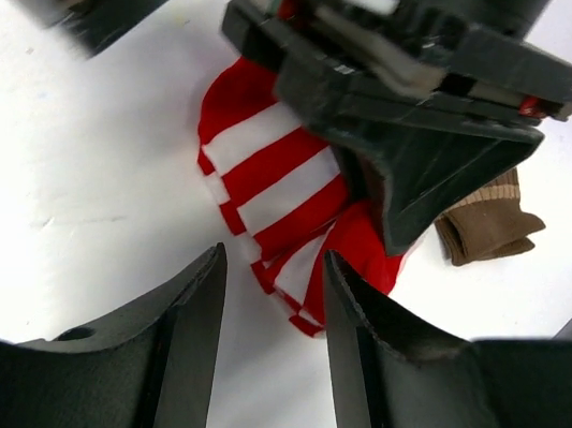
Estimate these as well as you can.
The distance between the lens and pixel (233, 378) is 18.3 cm.
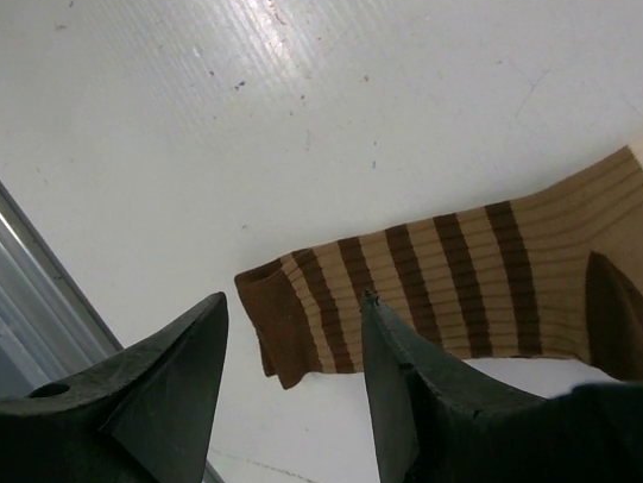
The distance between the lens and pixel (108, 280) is 30.2 cm.
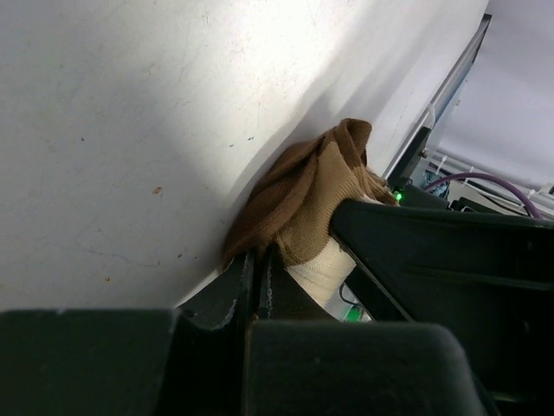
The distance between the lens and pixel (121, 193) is 8.1 cm.
